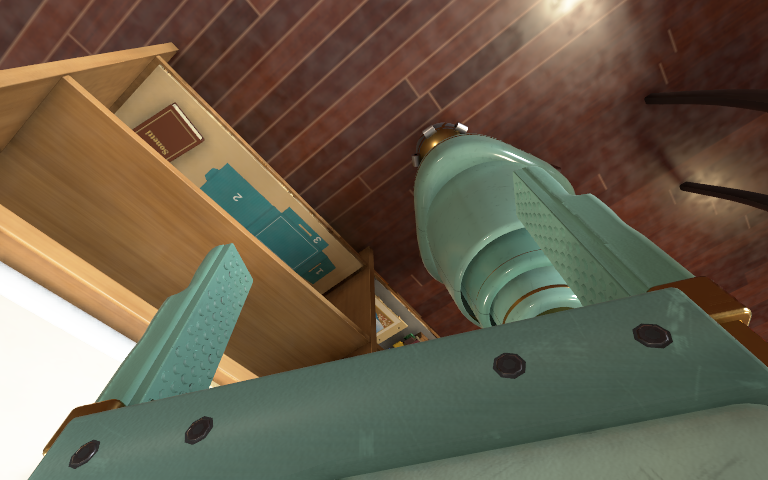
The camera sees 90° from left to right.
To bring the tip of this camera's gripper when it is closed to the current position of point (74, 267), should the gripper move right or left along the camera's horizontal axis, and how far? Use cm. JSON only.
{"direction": "left", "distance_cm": 35.2}

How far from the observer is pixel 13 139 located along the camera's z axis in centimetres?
69.3

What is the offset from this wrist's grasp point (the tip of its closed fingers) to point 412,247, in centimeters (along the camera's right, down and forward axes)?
(10.8, 3.2, 125.5)

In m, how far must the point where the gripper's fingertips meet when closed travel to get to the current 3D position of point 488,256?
0.661

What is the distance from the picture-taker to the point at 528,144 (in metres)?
1.227

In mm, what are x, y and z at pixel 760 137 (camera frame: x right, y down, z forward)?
(1228, -334, 1251)

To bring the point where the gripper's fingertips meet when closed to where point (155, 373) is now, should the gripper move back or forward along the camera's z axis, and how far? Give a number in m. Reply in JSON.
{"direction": "back", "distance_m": 0.055}

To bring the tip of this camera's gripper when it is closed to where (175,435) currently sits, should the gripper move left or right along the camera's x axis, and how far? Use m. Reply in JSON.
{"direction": "left", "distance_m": 0.030}

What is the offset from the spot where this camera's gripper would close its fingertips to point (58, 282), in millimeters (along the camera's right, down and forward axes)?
(-368, 53, 286)

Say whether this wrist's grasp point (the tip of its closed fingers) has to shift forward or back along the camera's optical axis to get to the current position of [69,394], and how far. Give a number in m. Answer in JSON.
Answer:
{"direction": "forward", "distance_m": 0.375}

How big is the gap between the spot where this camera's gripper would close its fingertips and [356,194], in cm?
115.0

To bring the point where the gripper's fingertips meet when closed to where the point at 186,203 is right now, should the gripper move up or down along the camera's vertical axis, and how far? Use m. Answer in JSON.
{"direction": "up", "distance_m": 0.069}

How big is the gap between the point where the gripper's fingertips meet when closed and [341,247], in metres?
1.085

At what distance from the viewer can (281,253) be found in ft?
4.031

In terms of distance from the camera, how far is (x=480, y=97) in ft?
3.761

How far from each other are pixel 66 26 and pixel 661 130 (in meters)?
1.745

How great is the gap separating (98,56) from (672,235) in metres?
1.803

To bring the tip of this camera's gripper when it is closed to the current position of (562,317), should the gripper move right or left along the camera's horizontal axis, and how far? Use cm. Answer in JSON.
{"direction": "right", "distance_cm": 3.3}

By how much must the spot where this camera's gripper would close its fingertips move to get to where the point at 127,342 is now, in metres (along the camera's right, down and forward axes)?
(-0.316, 0.132, 0.325)

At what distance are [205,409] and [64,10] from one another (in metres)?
1.366
